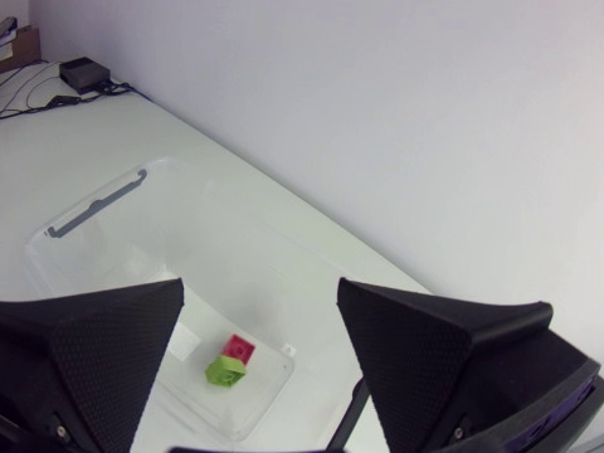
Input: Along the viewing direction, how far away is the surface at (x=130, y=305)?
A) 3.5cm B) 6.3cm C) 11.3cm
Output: B
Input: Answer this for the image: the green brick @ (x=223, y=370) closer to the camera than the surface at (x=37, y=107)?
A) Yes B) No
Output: A
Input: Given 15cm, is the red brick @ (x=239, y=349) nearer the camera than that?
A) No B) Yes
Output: A
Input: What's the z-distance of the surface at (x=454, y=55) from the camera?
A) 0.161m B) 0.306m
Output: B
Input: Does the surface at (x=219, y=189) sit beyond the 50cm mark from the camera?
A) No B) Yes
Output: A
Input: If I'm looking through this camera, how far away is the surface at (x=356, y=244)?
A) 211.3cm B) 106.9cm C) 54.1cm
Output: C
